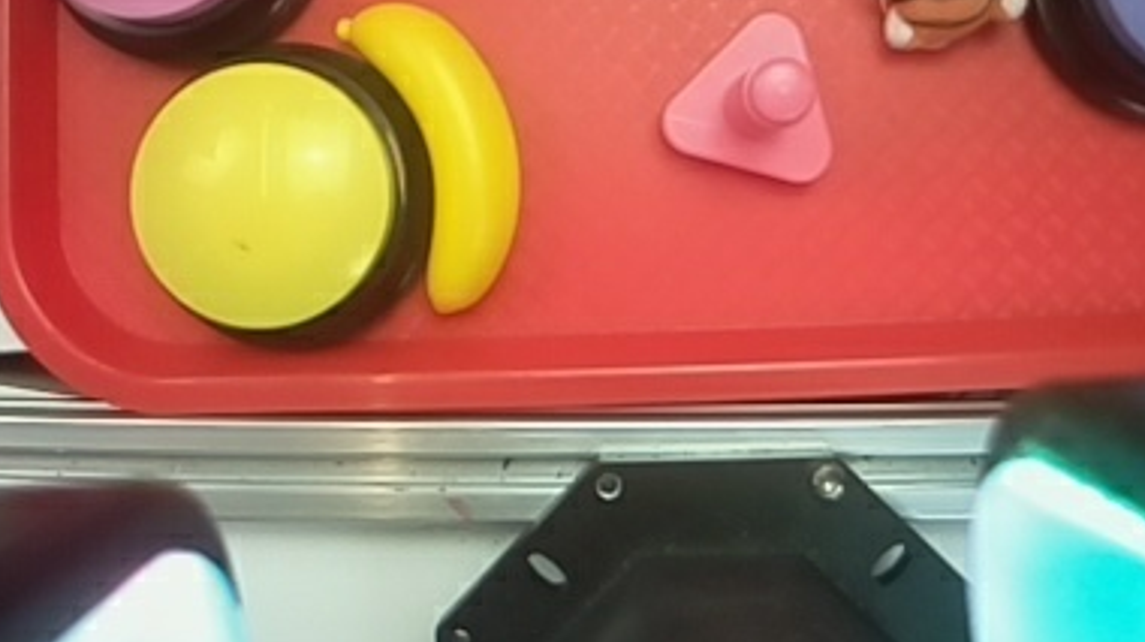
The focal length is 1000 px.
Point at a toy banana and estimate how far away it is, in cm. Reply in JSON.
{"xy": [453, 143], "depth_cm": 27.1}
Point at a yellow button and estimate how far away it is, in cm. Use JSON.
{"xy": [272, 194], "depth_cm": 25.6}
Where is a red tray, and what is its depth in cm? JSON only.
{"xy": [1071, 260], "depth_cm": 29.4}
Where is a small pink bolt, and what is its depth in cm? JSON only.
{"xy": [754, 107], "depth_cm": 23.8}
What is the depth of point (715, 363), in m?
0.279
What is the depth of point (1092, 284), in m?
0.294
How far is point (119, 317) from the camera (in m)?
0.286
